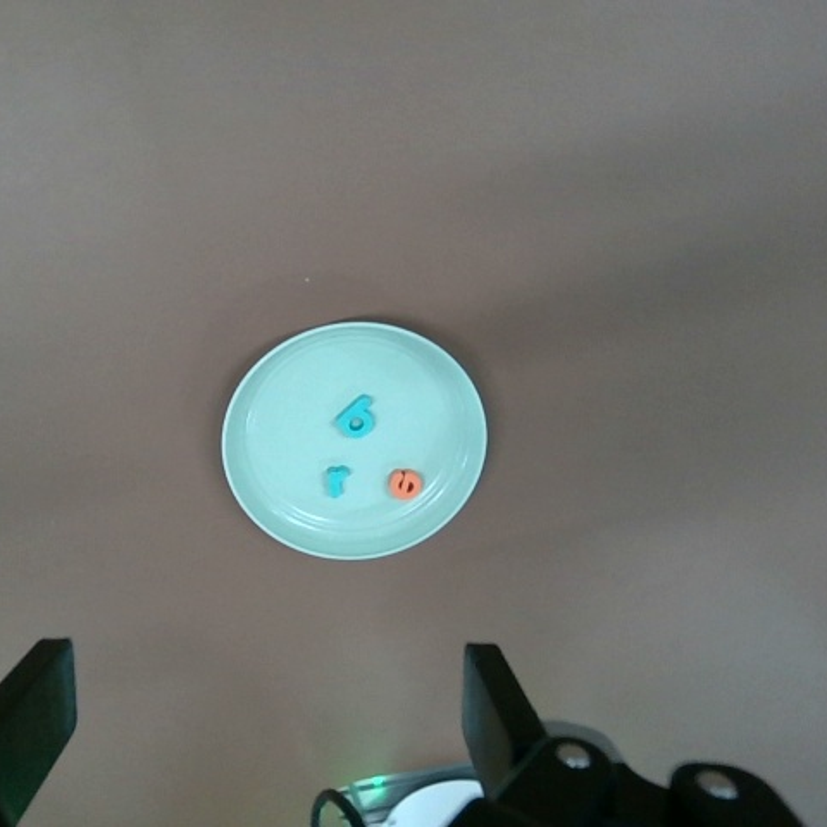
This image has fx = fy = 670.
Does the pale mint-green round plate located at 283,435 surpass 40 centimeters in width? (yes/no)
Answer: No
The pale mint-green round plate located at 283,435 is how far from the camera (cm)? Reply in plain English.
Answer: The pale mint-green round plate located at 283,435 sits about 51.6 centimeters away.
